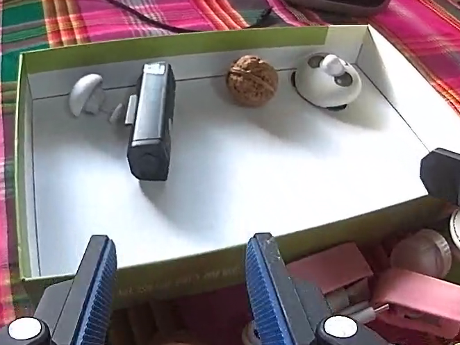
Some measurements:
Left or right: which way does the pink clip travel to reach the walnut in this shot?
left
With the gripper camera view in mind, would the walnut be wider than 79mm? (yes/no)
no
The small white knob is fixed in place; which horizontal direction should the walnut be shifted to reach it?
left
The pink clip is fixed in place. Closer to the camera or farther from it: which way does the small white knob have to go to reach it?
closer
